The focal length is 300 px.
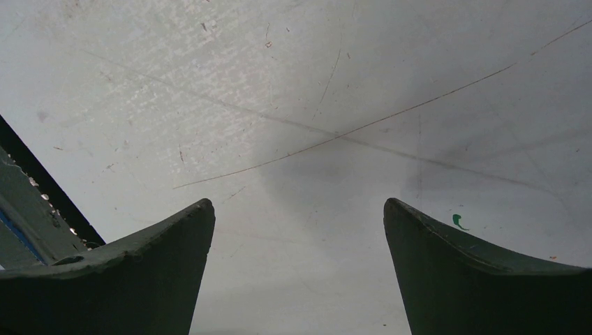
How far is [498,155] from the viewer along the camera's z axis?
0.139 m

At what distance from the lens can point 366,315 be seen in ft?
0.685

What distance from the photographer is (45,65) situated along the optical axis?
0.173m

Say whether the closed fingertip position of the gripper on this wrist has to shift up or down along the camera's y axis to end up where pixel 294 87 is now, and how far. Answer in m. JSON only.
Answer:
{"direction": "up", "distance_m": 0.057}

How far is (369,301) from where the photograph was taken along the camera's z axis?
0.662ft

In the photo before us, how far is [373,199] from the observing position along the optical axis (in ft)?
0.541

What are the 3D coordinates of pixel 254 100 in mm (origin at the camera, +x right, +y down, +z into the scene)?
(-23, -34, 154)

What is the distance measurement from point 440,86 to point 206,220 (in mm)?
121

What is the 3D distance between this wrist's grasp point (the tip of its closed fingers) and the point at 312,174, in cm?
2.4

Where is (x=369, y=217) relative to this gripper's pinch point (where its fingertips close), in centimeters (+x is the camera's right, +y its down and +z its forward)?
(4.1, 1.0, 2.2)

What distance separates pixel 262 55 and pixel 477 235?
0.146 metres

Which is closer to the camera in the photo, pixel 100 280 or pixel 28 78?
pixel 100 280

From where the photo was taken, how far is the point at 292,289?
0.214 meters

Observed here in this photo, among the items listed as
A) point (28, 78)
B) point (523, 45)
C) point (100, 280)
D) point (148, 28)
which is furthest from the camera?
point (28, 78)

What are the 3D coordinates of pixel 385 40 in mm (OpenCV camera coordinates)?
(37, -54, 127)

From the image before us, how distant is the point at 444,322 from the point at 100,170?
215mm

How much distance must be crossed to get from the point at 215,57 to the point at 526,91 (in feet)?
0.460

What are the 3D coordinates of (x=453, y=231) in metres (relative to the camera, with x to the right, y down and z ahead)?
(0.051, 0.021, 0.098)

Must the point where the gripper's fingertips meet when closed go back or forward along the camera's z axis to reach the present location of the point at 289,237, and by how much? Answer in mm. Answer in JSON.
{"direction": "forward", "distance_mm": 42}

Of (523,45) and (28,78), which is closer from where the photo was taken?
(523,45)

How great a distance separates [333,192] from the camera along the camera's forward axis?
168 millimetres

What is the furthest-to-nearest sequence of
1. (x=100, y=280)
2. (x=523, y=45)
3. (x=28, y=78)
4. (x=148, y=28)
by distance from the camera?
(x=28, y=78) > (x=148, y=28) > (x=523, y=45) > (x=100, y=280)

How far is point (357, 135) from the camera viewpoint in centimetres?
15.0

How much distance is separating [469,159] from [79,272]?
6.03 inches

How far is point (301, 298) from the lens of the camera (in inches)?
8.49

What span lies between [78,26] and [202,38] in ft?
0.233

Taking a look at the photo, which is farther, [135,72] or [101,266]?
[135,72]
